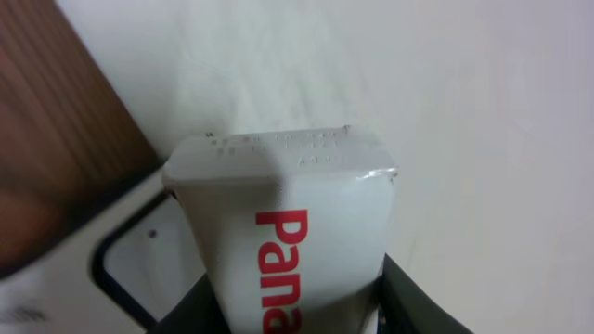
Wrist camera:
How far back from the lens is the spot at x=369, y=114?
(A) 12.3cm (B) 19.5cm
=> (B)
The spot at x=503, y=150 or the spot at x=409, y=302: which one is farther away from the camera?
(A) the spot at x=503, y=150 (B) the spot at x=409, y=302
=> (A)
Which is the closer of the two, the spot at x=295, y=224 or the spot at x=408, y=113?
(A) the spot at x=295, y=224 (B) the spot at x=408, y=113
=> (A)
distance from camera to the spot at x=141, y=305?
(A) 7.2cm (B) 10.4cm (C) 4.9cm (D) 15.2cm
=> (D)
